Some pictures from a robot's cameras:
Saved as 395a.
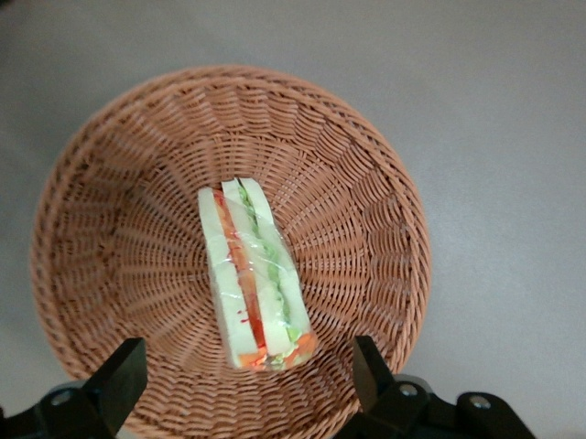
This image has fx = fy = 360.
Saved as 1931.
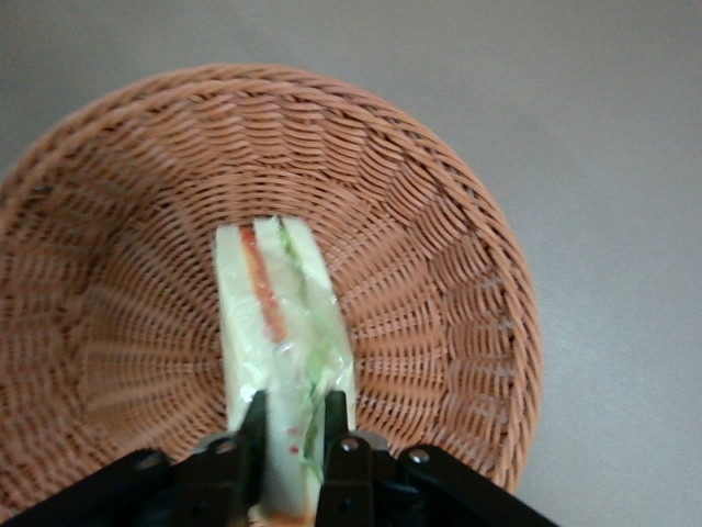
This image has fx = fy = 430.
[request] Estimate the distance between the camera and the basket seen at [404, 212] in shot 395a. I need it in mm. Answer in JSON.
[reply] {"result_mm": 252}
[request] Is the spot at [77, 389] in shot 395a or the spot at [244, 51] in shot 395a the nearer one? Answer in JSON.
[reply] {"result": "spot at [77, 389] in shot 395a"}
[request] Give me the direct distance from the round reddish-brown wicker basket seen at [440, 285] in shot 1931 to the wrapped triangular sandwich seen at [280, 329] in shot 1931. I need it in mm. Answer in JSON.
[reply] {"result_mm": 111}
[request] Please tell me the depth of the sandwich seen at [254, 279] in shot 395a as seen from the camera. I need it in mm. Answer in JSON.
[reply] {"result_mm": 211}
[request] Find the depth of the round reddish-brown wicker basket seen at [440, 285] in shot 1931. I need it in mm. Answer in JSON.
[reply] {"result_mm": 243}
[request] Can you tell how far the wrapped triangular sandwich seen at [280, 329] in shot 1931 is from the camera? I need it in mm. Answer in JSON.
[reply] {"result_mm": 166}
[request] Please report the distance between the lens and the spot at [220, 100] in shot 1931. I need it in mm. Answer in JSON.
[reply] {"result_mm": 209}
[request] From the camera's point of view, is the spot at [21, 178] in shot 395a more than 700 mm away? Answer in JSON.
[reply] {"result": false}
